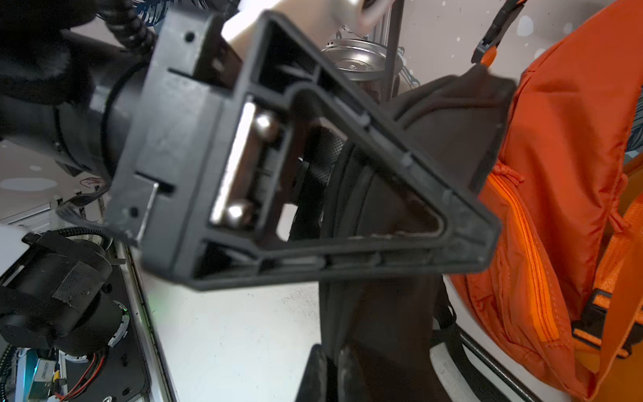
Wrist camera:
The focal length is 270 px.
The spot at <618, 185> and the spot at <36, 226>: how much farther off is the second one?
Around 26 cm.
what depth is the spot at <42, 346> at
Around 26 cm.
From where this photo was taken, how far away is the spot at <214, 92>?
Around 7 cm.
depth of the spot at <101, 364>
Around 32 cm.
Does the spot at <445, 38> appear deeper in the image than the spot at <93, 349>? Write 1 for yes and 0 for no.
1
